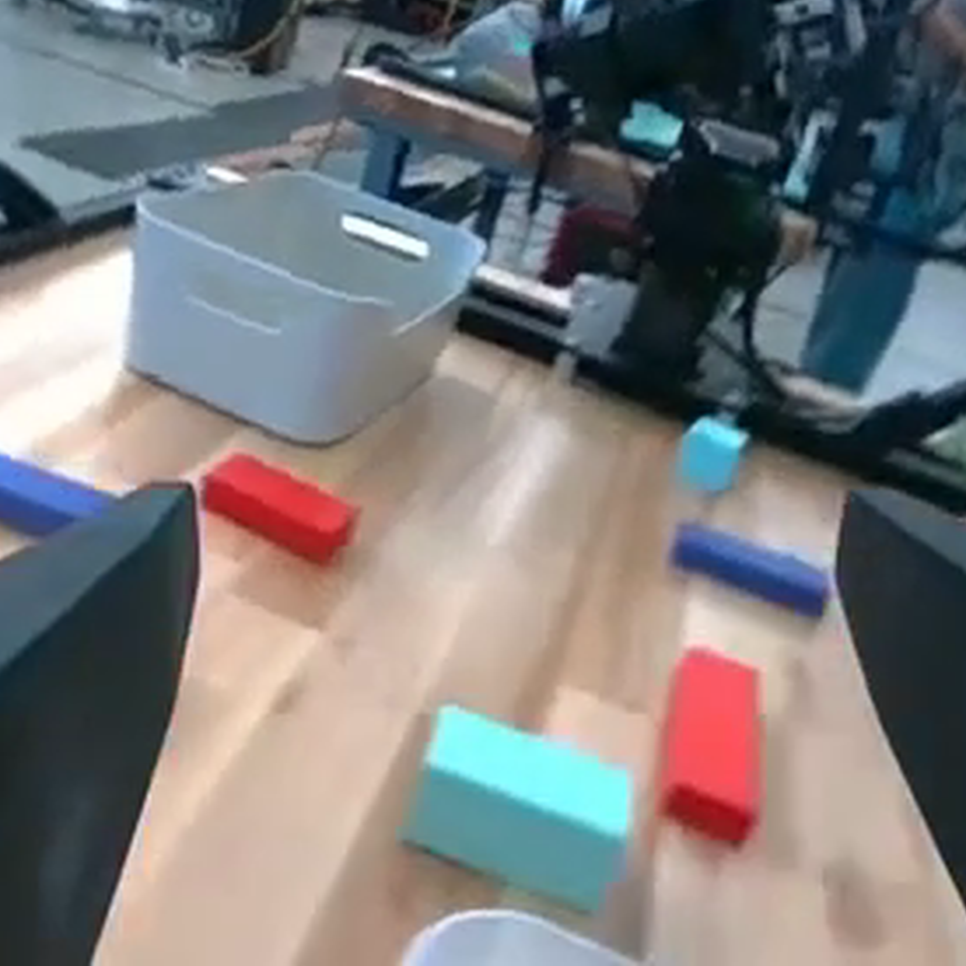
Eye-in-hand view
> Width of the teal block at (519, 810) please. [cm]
4.0 centimetres
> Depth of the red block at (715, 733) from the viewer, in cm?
40.3 centimetres
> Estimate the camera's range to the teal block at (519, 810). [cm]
32.4 centimetres
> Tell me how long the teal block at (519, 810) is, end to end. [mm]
62 millimetres
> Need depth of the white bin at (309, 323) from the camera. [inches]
20.7 inches
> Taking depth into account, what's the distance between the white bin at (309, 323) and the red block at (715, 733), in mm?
249 millimetres
